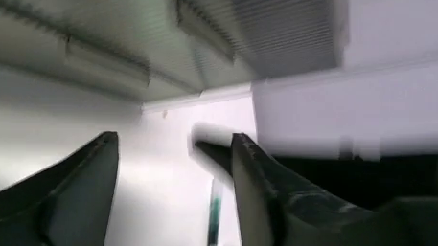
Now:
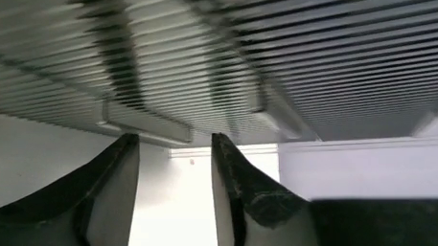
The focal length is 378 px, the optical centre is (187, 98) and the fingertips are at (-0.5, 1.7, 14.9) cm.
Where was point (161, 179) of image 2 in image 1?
[134, 132]
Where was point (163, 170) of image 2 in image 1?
[135, 127]
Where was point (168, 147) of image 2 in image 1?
[139, 104]
